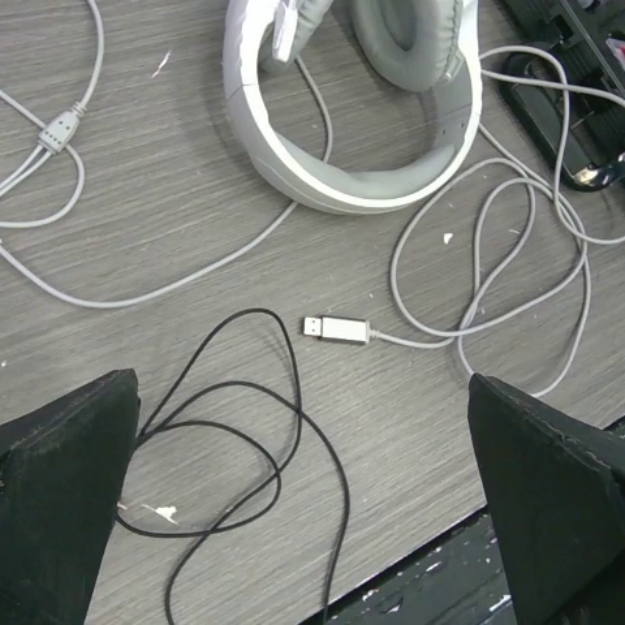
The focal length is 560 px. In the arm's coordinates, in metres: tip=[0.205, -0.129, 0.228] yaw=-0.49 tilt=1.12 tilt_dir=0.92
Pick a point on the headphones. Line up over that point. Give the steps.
Headphones: pixel (416, 33)
Spot straight below the gripper: (192, 418)
Offset right in the image ≈ 0.128 m
Offset up in the image ≈ 0.257 m
Image right, in the arm's axes = (cos(yaw), sin(yaw)) = (cos(-0.49), sin(-0.49)) = (0.882, -0.471)
Image up, in the arm's axes = (-sin(yaw), cos(yaw)) = (0.471, 0.882)
Move = offset right × image right + offset up × image up = 0.128 × (0.882, -0.471) + 0.257 × (0.471, 0.882) = (0.234, 0.166) m
Target = tip + move = (0.205, -0.129) + (0.234, 0.166) = (0.439, 0.037) m
Distance to move = √(0.234² + 0.166²) = 0.287 m
Lined up already (within 0.02 m)? 0.287 ≥ 0.02, so no
